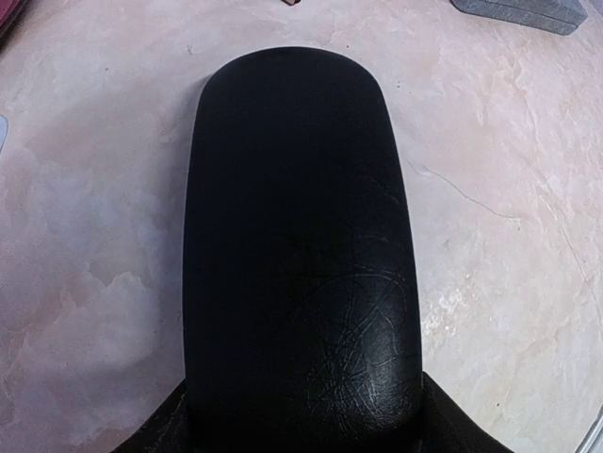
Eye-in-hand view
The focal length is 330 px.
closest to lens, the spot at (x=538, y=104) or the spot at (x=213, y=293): spot at (x=213, y=293)
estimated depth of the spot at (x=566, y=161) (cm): 15.8
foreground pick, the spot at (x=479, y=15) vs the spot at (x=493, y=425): spot at (x=493, y=425)
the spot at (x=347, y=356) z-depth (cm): 7.4
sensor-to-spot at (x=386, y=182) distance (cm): 9.1
